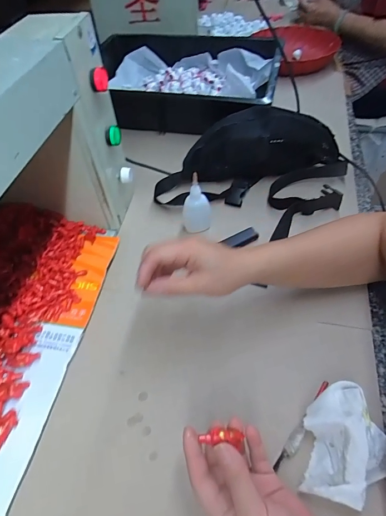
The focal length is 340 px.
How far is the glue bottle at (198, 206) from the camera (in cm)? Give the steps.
Opposite edges: (195, 172), (195, 233)
Actual span ≈ 9.3 cm
Apparent span = 233 − 172 = 61 px
Depth = focal length × actual span / apparent span = 340 × 9.3 / 61 = 51.8 cm
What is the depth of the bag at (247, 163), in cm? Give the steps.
Opposite edges: (153, 195), (342, 195)
Actual span ≈ 32.2 cm
Apparent span = 342 − 153 = 189 px
Depth = focal length × actual span / apparent span = 340 × 32.2 / 189 = 57.9 cm
